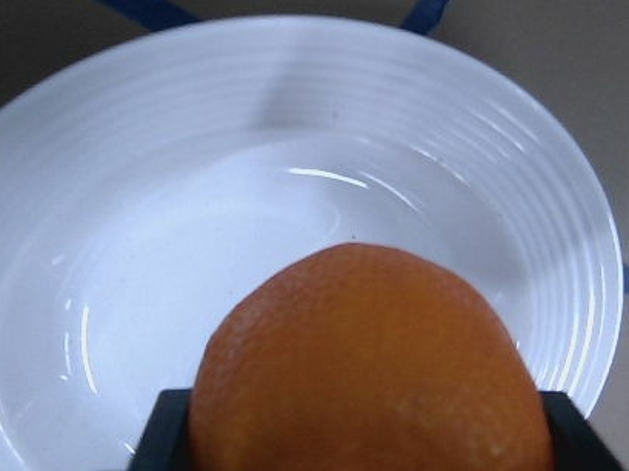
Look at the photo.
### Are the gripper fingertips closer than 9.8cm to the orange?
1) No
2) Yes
2

